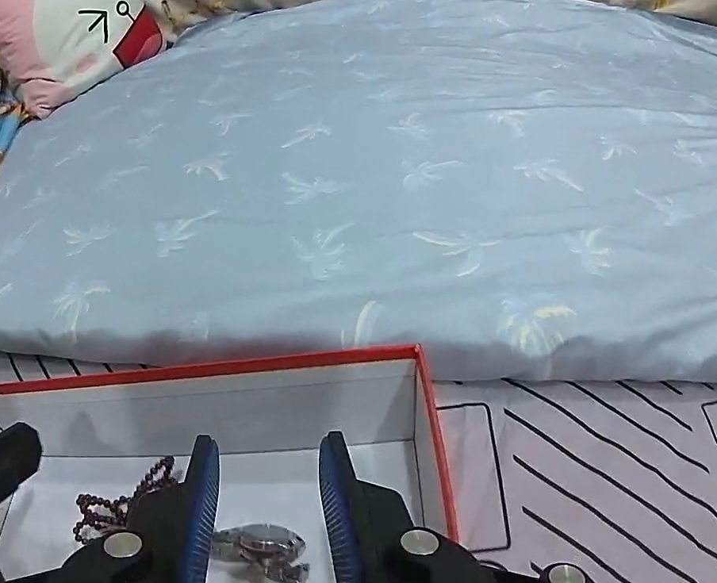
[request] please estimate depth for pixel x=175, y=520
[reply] approx. 8.0 centimetres
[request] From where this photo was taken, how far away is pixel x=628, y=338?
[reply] approx. 22.1 centimetres
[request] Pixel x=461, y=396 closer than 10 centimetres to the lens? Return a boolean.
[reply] false
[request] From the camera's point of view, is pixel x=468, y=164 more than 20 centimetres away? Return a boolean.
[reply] true
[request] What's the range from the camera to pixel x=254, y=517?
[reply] approx. 20.2 centimetres
